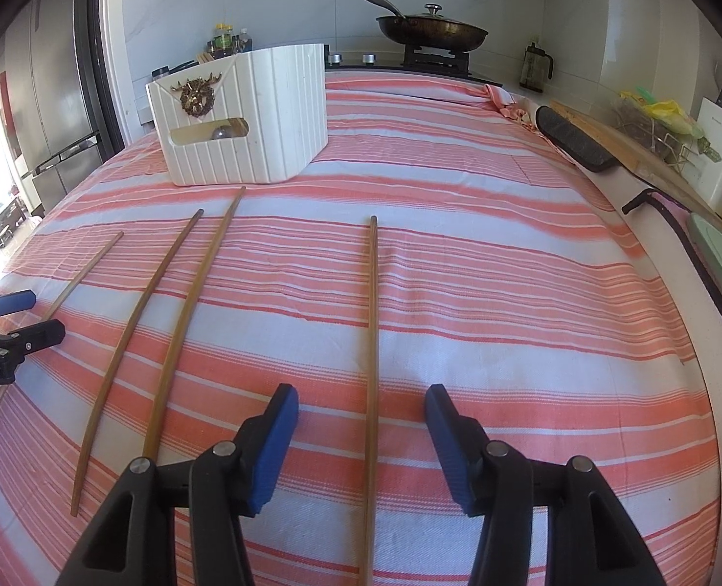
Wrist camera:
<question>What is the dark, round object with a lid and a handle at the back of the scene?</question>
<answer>It is a lidded frying pan sitting on a stove.</answer>
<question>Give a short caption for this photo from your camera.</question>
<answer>Thin wooden sticks on a striped tablecloth</answer>
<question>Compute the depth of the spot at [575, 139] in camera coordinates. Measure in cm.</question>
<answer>29.7 centimetres</answer>
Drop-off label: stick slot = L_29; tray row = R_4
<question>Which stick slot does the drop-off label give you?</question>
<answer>The label gives the stick slot as L_29.</answer>
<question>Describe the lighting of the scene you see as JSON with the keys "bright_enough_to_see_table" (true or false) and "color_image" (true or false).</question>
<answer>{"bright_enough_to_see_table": true, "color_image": true}</answer>
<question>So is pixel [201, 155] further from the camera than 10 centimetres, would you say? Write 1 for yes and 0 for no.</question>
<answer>1</answer>
